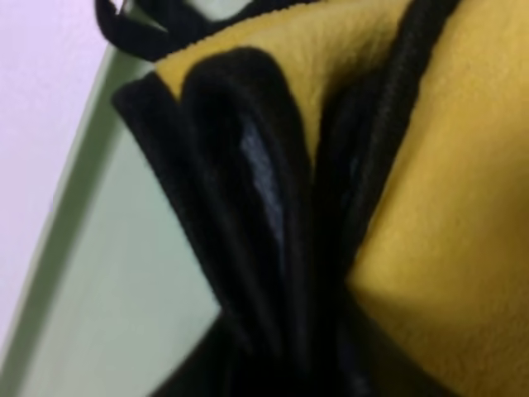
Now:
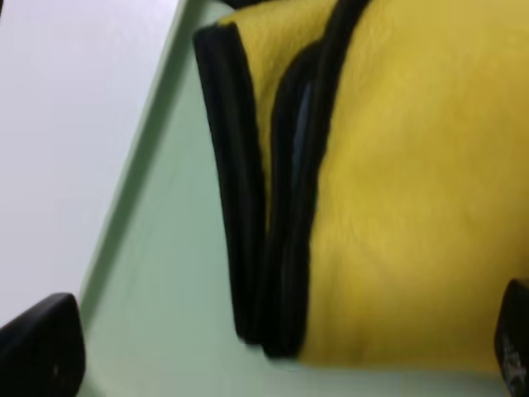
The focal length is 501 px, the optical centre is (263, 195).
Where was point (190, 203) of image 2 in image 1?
[133, 261]
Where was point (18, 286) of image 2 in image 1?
out of view
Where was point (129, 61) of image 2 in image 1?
[64, 81]
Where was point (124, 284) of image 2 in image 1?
[48, 351]
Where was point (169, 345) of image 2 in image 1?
out of view
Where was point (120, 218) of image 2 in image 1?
[45, 272]
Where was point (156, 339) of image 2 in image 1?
out of view
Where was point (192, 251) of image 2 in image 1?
[133, 318]
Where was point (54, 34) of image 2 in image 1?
out of view
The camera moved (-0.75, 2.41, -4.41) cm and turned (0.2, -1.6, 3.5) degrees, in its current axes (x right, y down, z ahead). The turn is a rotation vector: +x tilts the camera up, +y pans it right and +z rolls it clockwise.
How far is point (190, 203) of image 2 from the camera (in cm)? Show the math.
Match in image 1: (133, 261)
Lens distortion: small
Corrected for the turn = (133, 261) rotated by (-0.2, 1.6, -3.5) degrees = (152, 270)
Parallax in y = 270 - 203 = 67 px
Pixels from centre = 270 - 195 = 75 px
Depth = (focal length × move down - pixels from centre × move ahead) / parallax = (501 × 2.41 - 75 × (-4.41)) / 67 = (1207.41 - (-330.75)) / 67 = 1538.16 / 67 = 23.0 cm
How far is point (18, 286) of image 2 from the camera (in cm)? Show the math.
Match in image 1: out of view, so can't triangulate
Depth ≈ 26.5 cm
